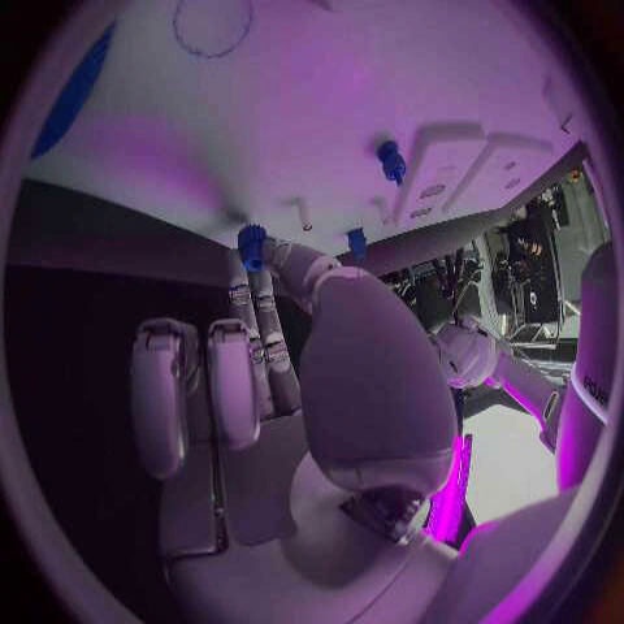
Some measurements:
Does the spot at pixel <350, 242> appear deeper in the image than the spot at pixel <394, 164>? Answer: Yes.
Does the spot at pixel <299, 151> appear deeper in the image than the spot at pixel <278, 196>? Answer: No.
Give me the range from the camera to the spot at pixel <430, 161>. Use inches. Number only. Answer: 3.5
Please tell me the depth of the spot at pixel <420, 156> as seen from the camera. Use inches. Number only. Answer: 3.3
